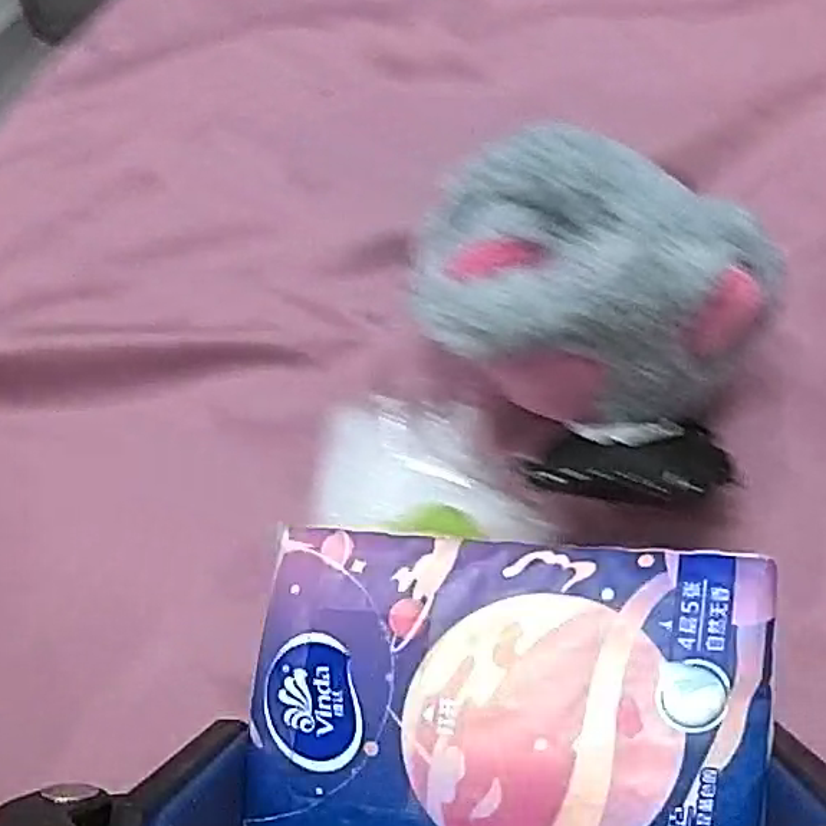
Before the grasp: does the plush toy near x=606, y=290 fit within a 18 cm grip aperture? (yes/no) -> Yes
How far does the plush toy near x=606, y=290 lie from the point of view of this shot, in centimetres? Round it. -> 27
